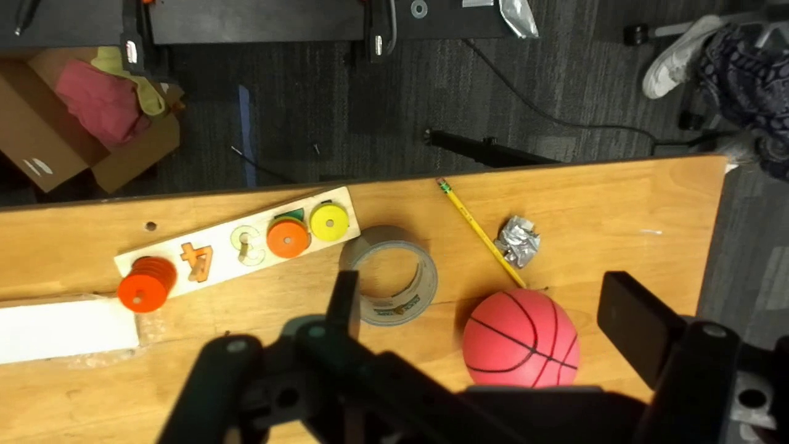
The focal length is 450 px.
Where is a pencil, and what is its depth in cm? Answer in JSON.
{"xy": [442, 182], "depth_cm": 45.4}
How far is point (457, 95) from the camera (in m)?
1.479
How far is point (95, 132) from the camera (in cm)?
118.5
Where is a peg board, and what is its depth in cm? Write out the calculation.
Location: (225, 267)
Endpoints: (230, 221), (246, 274)
Span in the image = √((246 − 230)² + (274 − 221)²) = 55 px
True span ≈ 5.4 cm
Distance = focal length × true span / span in the image = 450 × 5.4 / 55 = 44.2 cm
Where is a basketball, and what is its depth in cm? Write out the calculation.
Location: (521, 352)
Endpoints: (463, 338), (577, 338)
Span in the image = 577 − 463 = 114 px
True span ≈ 11.2 cm
Distance = focal length × true span / span in the image = 450 × 11.2 / 114 = 44.2 cm
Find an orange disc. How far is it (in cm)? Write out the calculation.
Location: (288, 236)
Endpoints: (267, 238), (309, 238)
Span in the image = 309 − 267 = 42 px
True span ≈ 3.6 cm
Distance = focal length × true span / span in the image = 450 × 3.6 / 42 = 38.6 cm
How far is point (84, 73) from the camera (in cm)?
113.8
